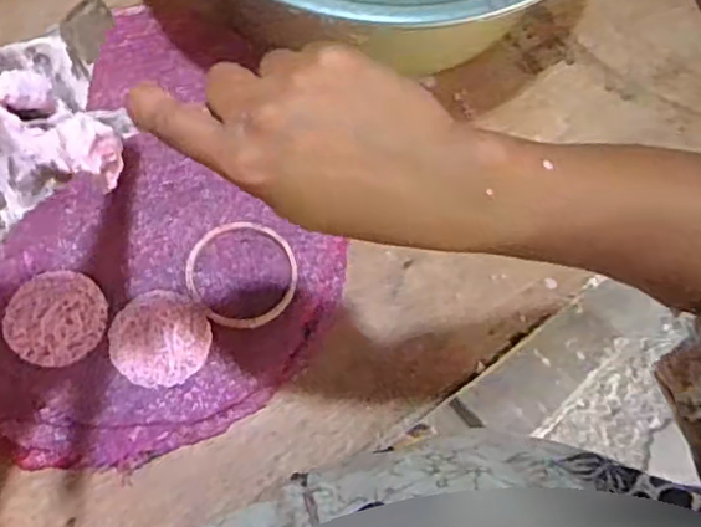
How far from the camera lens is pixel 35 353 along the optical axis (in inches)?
23.57

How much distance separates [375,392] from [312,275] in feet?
0.35

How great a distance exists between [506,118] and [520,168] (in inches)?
15.50

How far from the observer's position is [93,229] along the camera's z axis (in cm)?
63.0

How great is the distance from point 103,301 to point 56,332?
0.04m

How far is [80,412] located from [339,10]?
359 millimetres

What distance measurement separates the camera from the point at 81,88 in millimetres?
406

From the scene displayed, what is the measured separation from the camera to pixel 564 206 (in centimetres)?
33.5

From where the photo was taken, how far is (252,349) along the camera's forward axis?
0.62 m

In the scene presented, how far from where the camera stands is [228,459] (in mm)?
598

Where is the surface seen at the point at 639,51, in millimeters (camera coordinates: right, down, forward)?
(272, -199, 714)

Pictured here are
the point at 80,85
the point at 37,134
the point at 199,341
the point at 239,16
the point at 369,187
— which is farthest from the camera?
the point at 239,16

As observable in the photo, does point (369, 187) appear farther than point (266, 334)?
No

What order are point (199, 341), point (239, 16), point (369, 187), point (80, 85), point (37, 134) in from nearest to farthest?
point (369, 187), point (37, 134), point (80, 85), point (199, 341), point (239, 16)

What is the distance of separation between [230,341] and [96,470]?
13.7cm

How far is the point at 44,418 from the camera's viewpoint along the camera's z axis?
0.59 meters

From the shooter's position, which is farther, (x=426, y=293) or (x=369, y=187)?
(x=426, y=293)

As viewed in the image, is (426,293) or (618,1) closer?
(426,293)

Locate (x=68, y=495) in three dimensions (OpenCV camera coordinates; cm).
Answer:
(-21.0, 17.3, 58.3)

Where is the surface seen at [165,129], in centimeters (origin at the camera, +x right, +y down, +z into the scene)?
(-7.8, -5.7, 32.2)

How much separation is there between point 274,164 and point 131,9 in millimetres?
469

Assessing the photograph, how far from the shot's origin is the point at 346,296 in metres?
0.64

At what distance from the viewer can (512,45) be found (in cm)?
70.6
